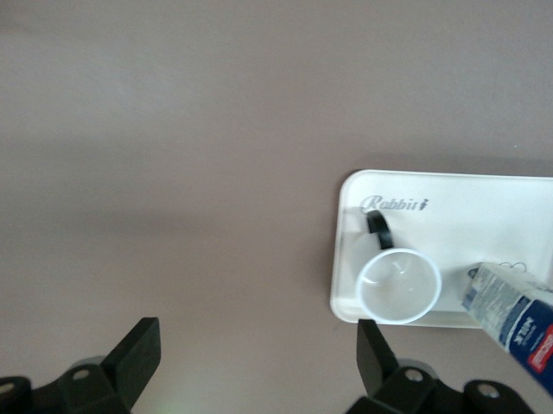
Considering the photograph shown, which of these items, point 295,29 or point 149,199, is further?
point 149,199

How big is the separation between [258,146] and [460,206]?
0.273 metres

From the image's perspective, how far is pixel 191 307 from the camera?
19.32 inches

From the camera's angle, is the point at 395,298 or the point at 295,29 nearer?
the point at 295,29

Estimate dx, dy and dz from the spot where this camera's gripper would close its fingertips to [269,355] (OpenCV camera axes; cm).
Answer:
(-0.5, 15.9, 34.4)

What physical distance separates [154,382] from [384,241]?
0.426 metres

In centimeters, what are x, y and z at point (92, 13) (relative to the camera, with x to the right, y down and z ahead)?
(-22.0, -23.4, 39.2)

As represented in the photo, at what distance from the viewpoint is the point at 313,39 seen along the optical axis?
1.284 feet

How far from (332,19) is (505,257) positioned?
38.5cm

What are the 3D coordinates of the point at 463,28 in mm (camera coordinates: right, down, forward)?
(213, -211, 383)

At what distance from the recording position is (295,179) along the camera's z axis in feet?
1.431

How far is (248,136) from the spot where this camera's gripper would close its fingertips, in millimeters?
304

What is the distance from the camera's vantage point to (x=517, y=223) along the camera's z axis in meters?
0.440

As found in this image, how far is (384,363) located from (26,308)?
577 mm

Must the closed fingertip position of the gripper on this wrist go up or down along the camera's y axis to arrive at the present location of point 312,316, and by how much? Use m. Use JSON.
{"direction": "down", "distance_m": 0.093}

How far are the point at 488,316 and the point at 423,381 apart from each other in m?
0.378

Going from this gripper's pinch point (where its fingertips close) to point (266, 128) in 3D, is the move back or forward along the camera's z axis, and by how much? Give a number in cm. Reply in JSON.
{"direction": "forward", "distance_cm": 25.6}

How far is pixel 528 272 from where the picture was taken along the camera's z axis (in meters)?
0.459

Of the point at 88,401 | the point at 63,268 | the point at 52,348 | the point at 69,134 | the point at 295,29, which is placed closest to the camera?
the point at 88,401

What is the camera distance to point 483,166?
0.423 meters

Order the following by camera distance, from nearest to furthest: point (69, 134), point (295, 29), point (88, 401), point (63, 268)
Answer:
point (88, 401) < point (295, 29) < point (69, 134) < point (63, 268)

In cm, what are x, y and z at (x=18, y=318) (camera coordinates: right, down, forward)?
(-39.7, 16.5, 50.6)

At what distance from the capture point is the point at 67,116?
42.5cm

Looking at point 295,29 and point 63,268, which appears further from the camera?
point 63,268

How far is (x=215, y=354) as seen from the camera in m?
0.511

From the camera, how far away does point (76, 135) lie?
0.431 meters

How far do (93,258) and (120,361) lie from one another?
1.368 feet
